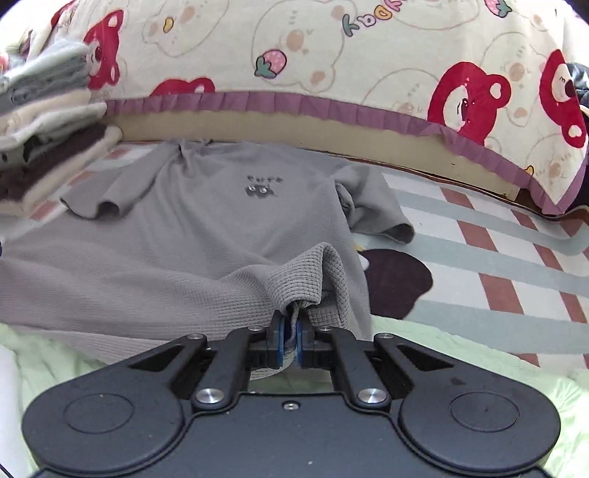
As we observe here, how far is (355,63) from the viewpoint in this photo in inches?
16.82

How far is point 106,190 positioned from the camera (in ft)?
1.172

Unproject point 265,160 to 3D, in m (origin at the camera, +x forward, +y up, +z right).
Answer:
(0.485, 0.179, -0.045)

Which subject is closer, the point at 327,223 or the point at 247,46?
the point at 327,223

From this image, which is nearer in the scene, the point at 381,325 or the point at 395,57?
the point at 381,325

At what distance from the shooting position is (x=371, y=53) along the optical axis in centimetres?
40.6

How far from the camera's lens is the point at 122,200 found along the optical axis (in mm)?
352

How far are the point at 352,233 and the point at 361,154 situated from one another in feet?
0.918

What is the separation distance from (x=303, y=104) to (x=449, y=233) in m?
0.377

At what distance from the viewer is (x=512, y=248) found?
0.372 meters

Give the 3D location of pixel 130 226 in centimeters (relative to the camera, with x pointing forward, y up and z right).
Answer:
(33.9, 4.3, -22.4)

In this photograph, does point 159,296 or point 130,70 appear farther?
point 130,70

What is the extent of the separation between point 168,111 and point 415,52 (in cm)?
56.8

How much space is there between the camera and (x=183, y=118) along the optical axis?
0.567m

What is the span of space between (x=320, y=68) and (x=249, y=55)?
15.1 cm

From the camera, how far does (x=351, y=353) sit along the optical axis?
77 mm

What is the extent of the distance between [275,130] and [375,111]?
21.8 centimetres

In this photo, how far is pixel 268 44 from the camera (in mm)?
430

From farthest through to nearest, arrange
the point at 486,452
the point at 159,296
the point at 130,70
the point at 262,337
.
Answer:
the point at 130,70 > the point at 159,296 > the point at 262,337 > the point at 486,452

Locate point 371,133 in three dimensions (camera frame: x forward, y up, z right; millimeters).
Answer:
(518, 258, 170)

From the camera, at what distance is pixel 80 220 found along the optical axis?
34.7 centimetres

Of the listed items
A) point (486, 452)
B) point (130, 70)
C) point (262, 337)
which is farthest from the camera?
point (130, 70)

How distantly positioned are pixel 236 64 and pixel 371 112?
0.301 meters
